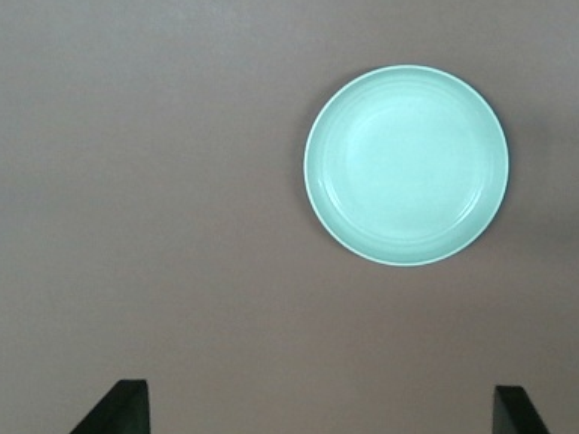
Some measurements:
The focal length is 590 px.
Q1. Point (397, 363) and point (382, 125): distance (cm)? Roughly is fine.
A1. 26 centimeters

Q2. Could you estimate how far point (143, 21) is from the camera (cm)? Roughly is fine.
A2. 59 centimeters

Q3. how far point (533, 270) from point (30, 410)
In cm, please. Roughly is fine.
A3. 59 centimeters

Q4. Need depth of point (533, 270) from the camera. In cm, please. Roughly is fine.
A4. 60 centimeters

